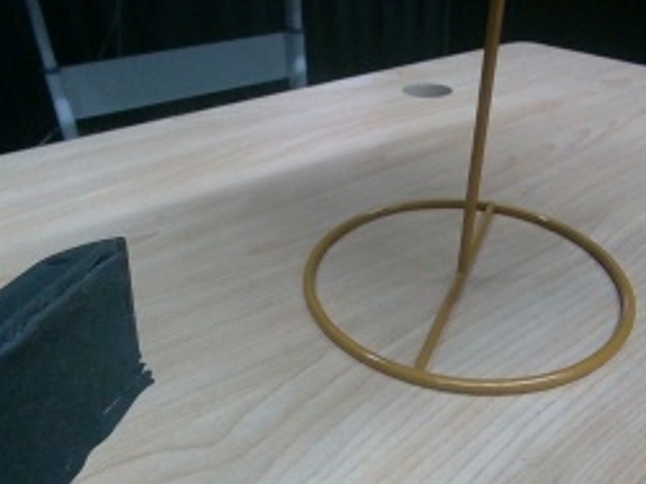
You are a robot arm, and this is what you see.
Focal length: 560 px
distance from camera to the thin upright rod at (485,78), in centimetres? 22.9 centimeters
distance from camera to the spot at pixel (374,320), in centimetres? 25.7 centimeters
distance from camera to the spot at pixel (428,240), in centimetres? 31.5 centimeters
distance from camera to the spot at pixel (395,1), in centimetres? 250.1 centimeters
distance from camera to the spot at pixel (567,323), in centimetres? 24.9 centimeters
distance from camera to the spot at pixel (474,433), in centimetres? 20.0 centimeters
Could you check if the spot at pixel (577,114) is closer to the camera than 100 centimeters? yes
